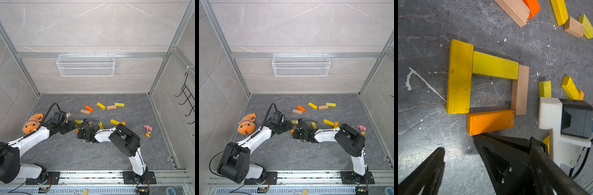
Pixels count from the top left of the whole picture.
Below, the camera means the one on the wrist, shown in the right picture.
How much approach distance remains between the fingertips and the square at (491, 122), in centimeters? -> 7 centimeters forward.
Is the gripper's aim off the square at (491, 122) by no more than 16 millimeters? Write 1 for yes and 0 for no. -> 0
